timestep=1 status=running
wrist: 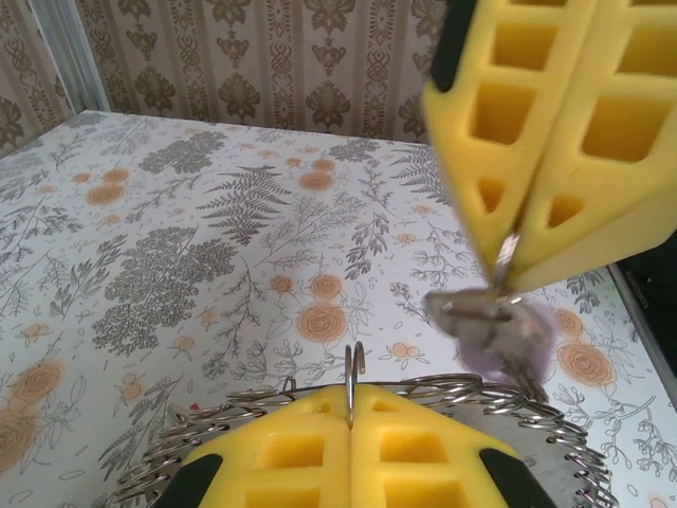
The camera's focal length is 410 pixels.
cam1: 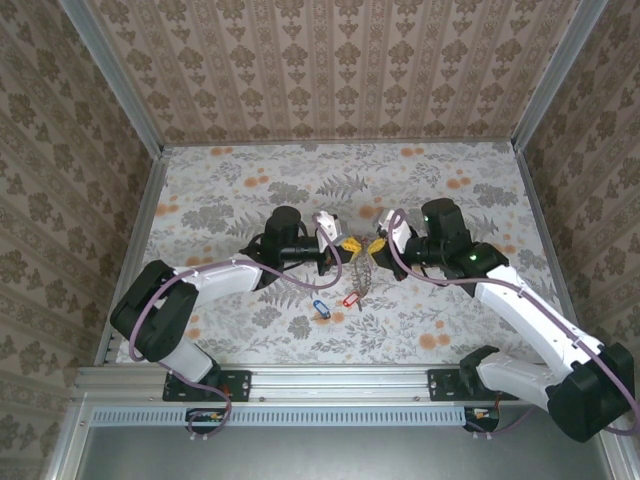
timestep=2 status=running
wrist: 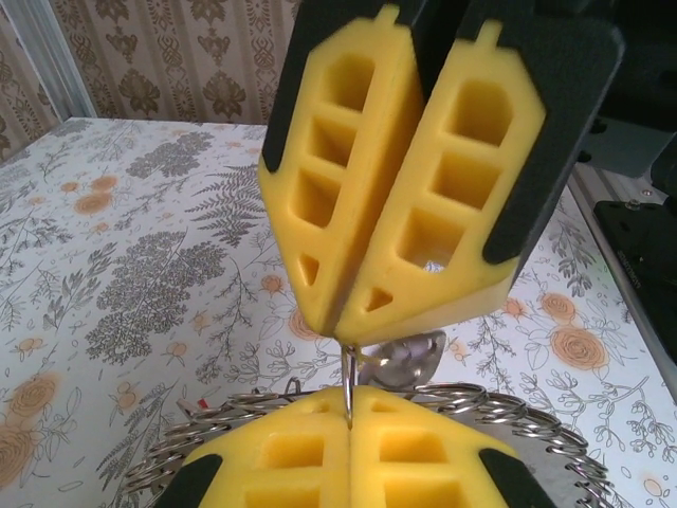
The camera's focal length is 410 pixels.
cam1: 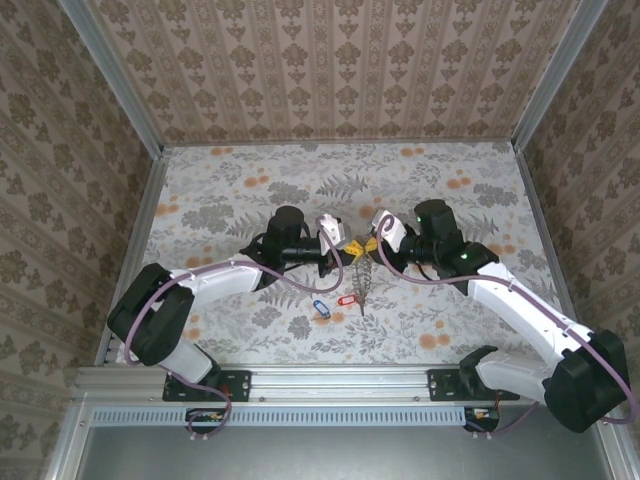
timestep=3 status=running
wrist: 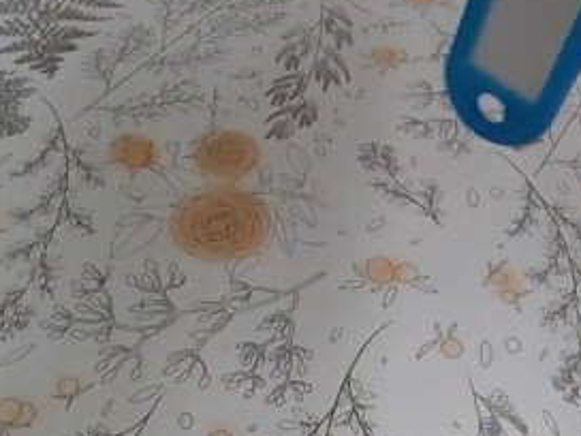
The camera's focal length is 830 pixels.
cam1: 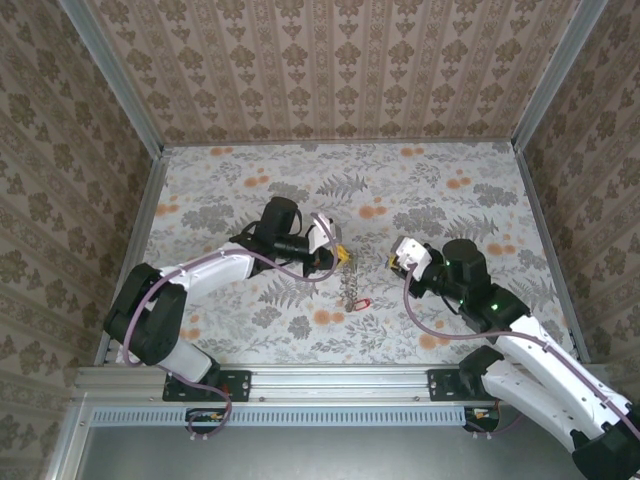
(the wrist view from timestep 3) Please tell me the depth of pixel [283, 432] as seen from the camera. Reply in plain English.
I'd estimate 26.9 centimetres.
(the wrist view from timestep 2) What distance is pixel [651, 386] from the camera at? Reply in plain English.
28.3 centimetres.
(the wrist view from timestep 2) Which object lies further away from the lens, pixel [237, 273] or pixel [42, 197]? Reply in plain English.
Pixel [42, 197].
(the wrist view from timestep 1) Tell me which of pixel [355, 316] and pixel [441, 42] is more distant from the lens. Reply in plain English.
Probably pixel [355, 316].
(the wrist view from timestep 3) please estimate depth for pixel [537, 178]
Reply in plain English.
35.9 centimetres, roughly.
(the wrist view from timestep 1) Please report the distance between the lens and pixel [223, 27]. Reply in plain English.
Roughly 58.1 centimetres from the viewpoint.
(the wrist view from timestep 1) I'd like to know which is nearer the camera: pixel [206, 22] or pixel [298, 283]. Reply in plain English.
Pixel [298, 283] is in front.
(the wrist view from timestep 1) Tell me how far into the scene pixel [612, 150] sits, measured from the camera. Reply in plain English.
Looks like 7.1 centimetres.
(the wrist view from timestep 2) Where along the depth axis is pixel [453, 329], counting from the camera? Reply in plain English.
Pixel [453, 329] sits about 32.3 centimetres away.
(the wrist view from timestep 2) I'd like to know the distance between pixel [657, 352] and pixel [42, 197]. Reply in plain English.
61.8 centimetres or so.
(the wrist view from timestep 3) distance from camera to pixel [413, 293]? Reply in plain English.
Depth: 31.2 centimetres.
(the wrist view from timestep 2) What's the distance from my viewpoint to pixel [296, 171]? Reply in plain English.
Somewhere near 8.5 centimetres.
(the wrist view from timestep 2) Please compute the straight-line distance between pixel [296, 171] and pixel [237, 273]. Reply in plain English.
Close to 30.1 centimetres.
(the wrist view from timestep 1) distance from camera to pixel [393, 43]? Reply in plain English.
I'd estimate 55.7 centimetres.
